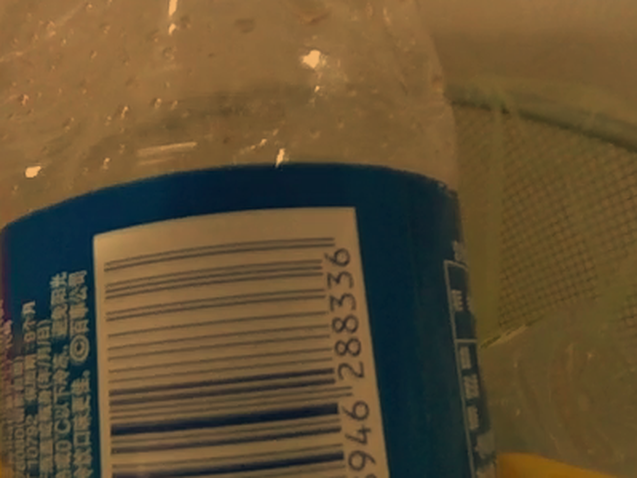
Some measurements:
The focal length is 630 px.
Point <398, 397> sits 65 mm from the camera.
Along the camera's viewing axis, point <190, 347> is 61 mm out.
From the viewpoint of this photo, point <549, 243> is 234 mm away.
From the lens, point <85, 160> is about 71 mm away.
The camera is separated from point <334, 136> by 73 mm.
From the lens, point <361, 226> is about 68 mm away.
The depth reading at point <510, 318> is 264 mm.
